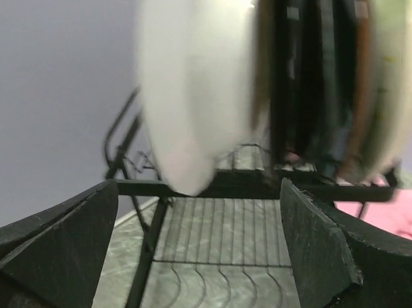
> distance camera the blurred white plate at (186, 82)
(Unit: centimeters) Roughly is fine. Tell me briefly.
From the viewpoint of this photo, the blurred white plate at (186, 82) is 17 centimeters away.
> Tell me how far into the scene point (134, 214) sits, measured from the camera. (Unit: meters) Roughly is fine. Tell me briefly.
The distance between the lens and point (134, 214) is 0.58 meters.
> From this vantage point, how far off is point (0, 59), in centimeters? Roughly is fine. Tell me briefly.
Along the camera's viewing axis, point (0, 59) is 37 centimeters out.
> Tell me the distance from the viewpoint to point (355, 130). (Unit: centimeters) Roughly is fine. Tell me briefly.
The distance between the lens and point (355, 130) is 22 centimeters.
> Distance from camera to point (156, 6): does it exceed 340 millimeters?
Nope.
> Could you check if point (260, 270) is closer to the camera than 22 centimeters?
Nope.
